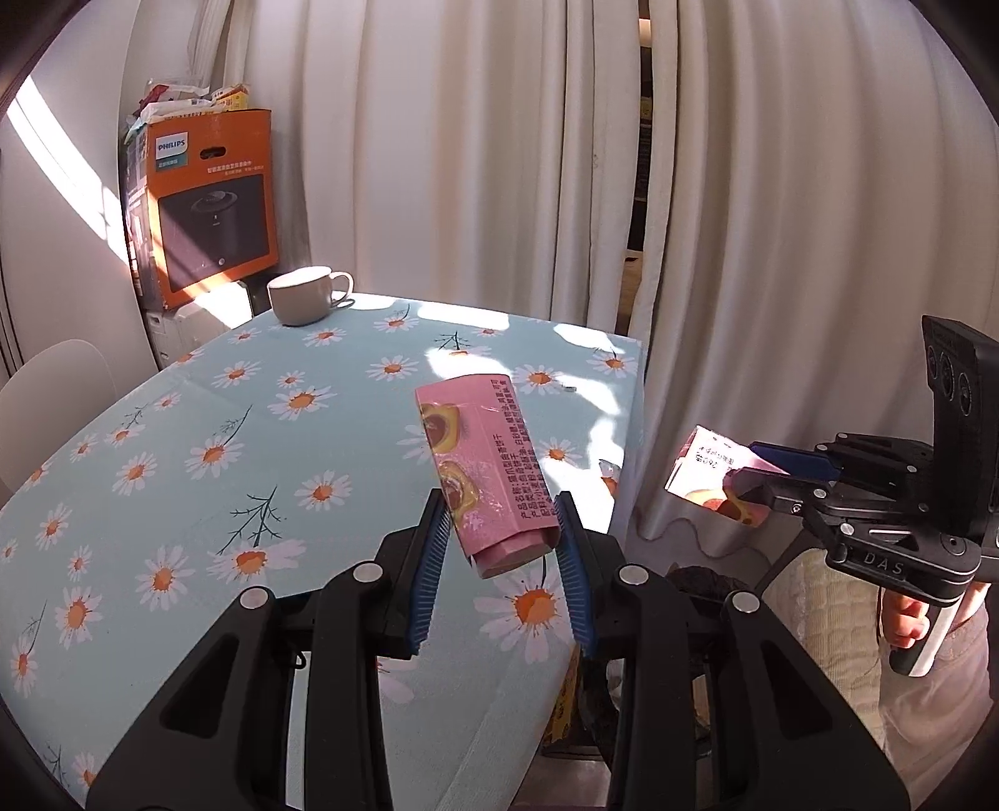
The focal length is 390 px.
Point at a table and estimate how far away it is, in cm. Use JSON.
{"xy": [188, 437], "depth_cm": 28.5}
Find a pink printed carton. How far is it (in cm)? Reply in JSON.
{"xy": [484, 462], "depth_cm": 10.7}
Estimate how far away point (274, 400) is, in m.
0.34
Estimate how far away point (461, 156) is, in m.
0.71
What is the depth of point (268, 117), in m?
0.75
